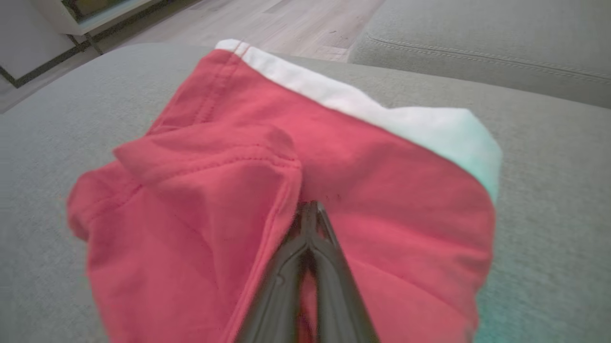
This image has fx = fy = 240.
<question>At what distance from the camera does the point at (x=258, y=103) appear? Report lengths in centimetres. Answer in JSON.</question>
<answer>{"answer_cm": 11.4}</answer>
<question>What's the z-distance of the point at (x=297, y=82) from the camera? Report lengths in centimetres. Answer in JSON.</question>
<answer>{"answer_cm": 11.4}</answer>
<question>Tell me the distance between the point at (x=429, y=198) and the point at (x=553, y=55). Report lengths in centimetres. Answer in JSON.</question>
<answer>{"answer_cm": 34.8}</answer>
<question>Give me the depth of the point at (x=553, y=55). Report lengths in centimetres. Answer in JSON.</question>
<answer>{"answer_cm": 26.5}</answer>
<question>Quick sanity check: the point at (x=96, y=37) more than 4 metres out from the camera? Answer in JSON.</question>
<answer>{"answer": false}</answer>
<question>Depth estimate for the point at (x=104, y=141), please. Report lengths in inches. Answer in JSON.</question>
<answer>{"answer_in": 8.2}</answer>
